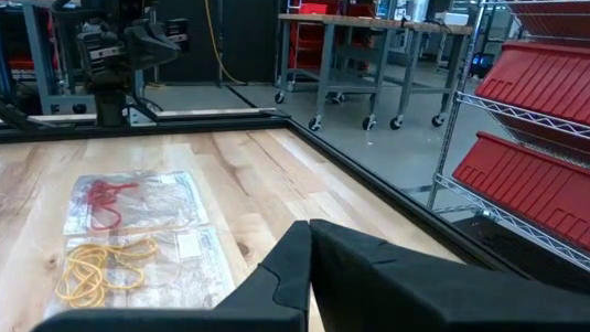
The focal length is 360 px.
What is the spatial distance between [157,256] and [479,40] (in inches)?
54.11

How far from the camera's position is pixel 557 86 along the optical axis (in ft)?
3.666

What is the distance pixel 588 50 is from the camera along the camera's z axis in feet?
3.552

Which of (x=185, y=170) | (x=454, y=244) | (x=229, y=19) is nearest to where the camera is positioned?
(x=454, y=244)

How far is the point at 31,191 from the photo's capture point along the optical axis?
447 mm

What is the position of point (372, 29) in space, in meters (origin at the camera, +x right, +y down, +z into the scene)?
(0.769, -1.374, 3.660)

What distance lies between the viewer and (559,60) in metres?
1.150

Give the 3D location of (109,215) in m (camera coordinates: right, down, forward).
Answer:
(-0.222, 0.060, 0.413)

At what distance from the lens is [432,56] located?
522.3 centimetres

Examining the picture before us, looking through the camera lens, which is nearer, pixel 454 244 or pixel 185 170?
pixel 454 244

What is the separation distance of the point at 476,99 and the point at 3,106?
1.396 meters

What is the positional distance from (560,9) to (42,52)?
8.825 ft

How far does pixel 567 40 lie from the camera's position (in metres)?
1.197

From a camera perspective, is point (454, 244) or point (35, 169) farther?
point (35, 169)

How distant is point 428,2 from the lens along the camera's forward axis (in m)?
3.554

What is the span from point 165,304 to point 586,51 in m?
1.315

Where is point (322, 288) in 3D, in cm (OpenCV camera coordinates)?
(0.6, 2.7, 7.8)

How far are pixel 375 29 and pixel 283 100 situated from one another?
123.0cm

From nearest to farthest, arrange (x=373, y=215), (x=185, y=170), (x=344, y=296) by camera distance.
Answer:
1. (x=344, y=296)
2. (x=373, y=215)
3. (x=185, y=170)

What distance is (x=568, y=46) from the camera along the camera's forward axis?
46.89 inches

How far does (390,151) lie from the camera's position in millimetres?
2941

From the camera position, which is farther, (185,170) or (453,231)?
(185,170)

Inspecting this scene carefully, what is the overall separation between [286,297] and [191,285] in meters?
0.288
